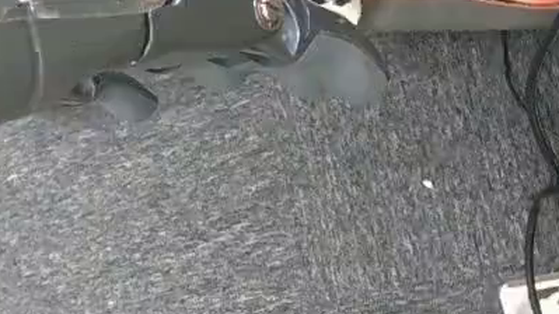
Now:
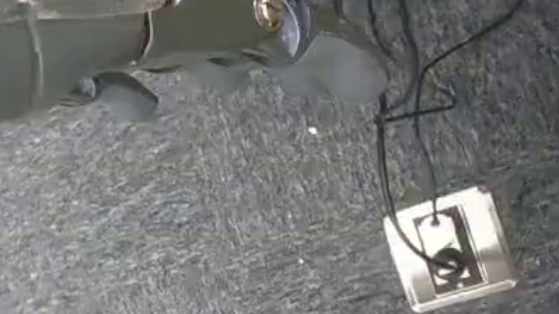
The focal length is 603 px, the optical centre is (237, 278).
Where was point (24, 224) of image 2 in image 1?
[106, 250]
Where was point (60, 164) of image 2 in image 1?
[150, 192]
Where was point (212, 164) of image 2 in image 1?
[313, 208]
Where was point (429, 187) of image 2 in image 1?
[556, 258]
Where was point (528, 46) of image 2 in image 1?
out of view
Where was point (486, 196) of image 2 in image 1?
out of view
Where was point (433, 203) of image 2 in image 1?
out of view
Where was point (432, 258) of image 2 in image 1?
out of view
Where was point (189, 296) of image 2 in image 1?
out of view
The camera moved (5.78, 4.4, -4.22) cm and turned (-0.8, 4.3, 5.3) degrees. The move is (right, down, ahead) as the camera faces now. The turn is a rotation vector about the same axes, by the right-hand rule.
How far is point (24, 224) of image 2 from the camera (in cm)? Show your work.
Same point in image 1: (106, 250)
Lens distortion: small
Without the rotation = (106, 250) rotated by (0.8, -4.3, -5.3) degrees = (55, 256)
Disparity in y = 256 - 224 = 32 px
Pixels from centre = 256 - 278 = -22 px
Depth = (focal length * move down - pixels from centre * move ahead) / disparity = (603 * 4.4 - (-22) * (-4.22)) / 32 = (2653.2 - 92.84) / 32 = 2560.36 / 32 = 80.0 cm
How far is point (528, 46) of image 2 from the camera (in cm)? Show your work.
Same point in image 1: out of view, so can't triangulate
Estimated depth ~ 61.9 cm
